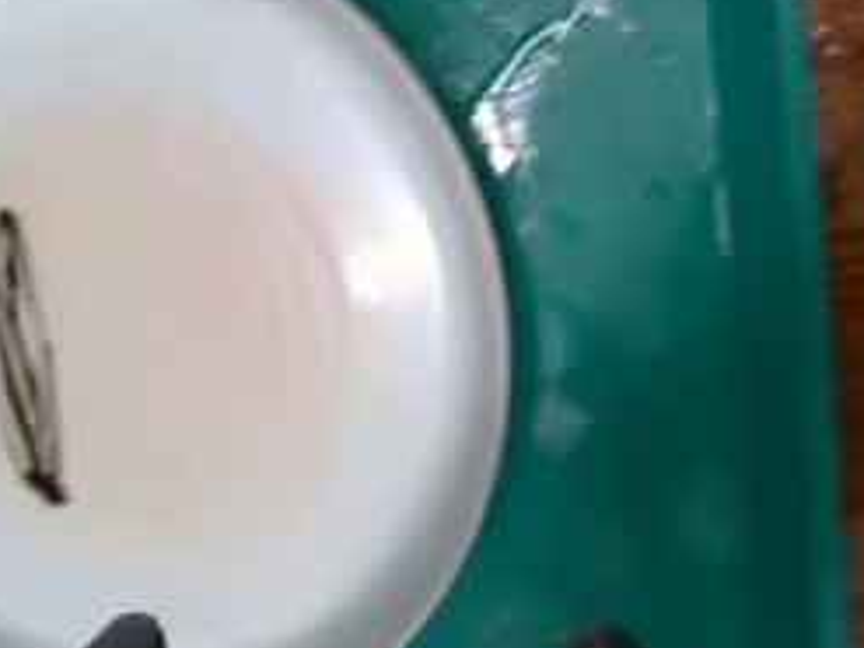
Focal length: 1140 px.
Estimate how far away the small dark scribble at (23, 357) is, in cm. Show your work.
Real size ≈ 7.0 cm
Endpoints: (1, 212), (47, 503)
Size in pixels = √((47 - 1)² + (503 - 212)²) = 295 px
Depth = focal length · real size / size in pixels = 1140 · 7.0 / 295 = 27.1 cm
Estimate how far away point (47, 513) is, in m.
0.270
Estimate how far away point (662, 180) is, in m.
0.229
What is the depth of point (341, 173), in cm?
24.2
